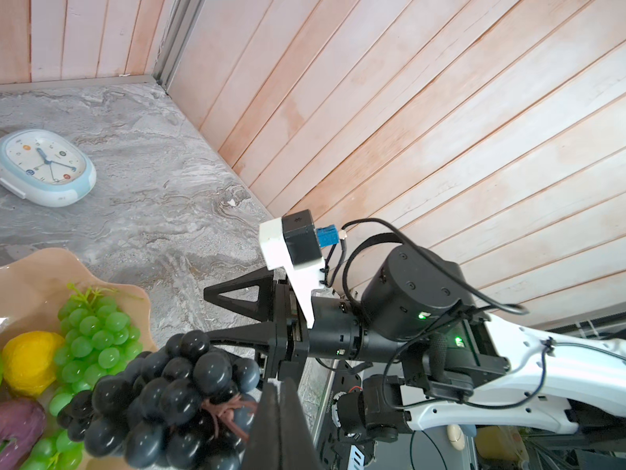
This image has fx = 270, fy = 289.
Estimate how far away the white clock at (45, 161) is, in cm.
36.2
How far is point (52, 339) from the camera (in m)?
0.263
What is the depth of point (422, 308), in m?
0.199
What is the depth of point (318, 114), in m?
0.587
